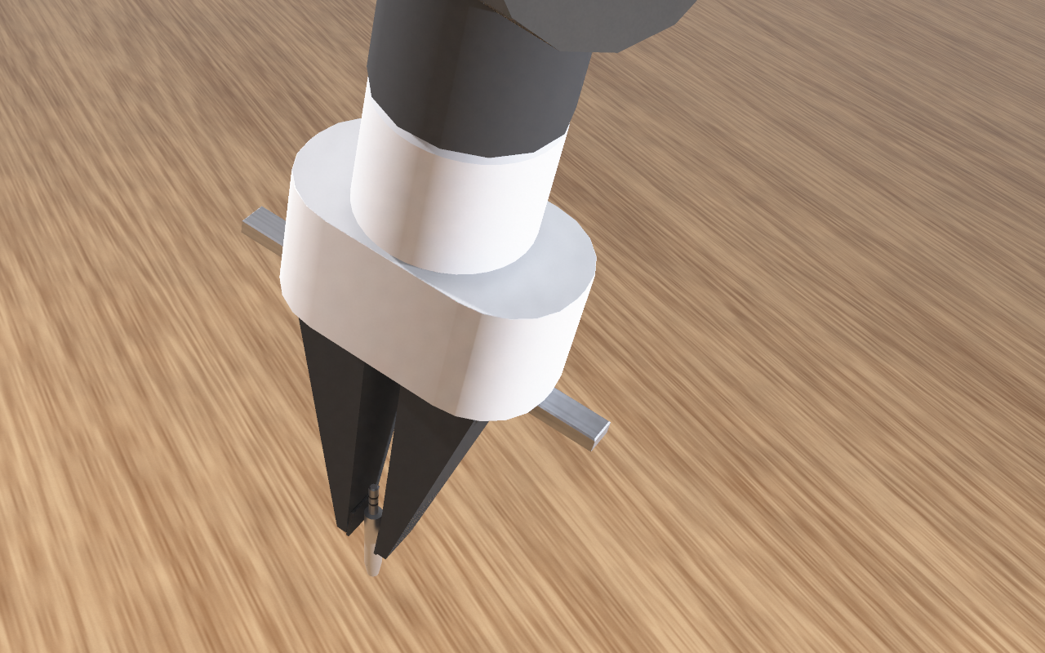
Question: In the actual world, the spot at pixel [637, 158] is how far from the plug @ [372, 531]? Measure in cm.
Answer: 111.0 cm

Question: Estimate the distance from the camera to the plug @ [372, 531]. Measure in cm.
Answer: 51.7 cm

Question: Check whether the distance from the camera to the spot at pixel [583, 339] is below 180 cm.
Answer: Yes

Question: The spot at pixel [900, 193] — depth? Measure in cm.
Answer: 168.7 cm

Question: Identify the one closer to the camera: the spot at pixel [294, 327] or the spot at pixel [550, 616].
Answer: The spot at pixel [550, 616]

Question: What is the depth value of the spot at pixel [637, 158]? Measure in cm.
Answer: 158.1 cm

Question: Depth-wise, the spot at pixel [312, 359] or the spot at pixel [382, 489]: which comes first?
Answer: The spot at pixel [312, 359]

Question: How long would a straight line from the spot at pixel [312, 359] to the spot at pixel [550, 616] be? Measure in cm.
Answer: 40.1 cm

